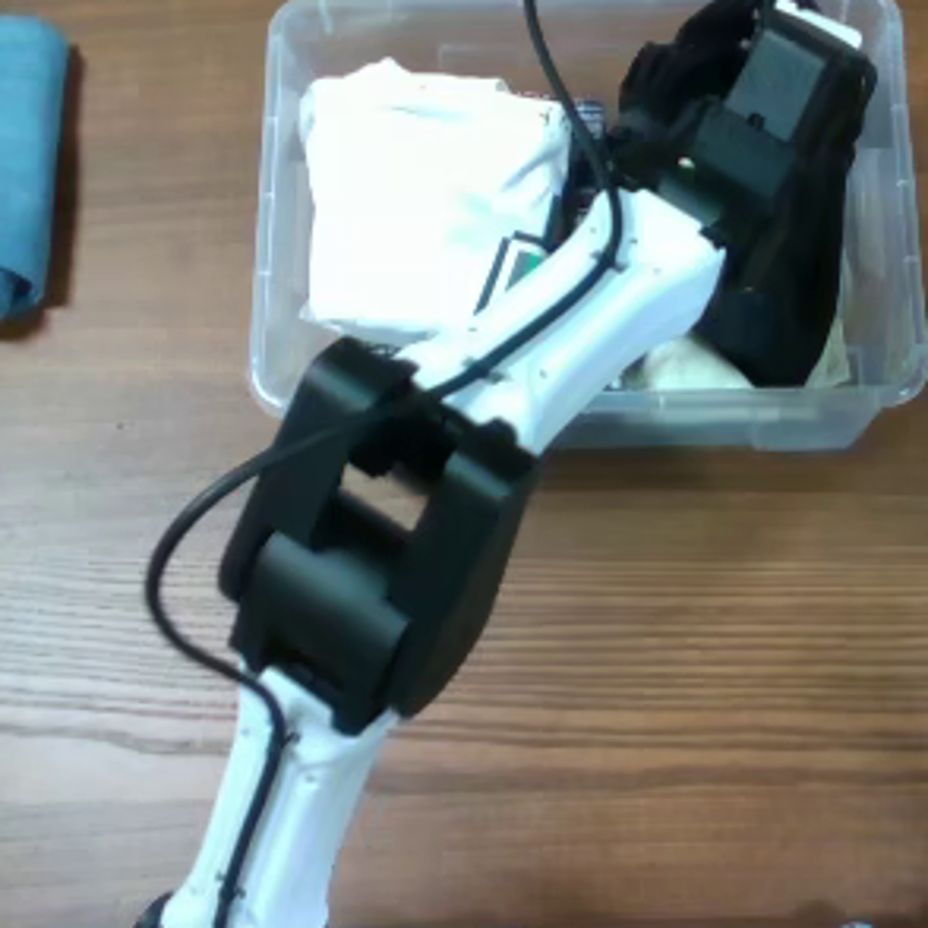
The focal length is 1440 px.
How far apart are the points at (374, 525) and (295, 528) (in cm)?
3.2
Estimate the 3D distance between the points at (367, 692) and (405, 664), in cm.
2.4
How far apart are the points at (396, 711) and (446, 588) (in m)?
0.059
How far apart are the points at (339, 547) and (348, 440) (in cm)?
4.7
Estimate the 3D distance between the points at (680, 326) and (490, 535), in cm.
19.1
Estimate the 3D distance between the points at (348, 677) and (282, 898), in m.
0.151
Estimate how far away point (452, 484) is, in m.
0.512
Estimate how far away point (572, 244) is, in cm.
61.5
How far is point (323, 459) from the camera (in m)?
0.527
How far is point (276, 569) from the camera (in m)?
0.543
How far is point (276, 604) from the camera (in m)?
0.546
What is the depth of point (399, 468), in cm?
56.5
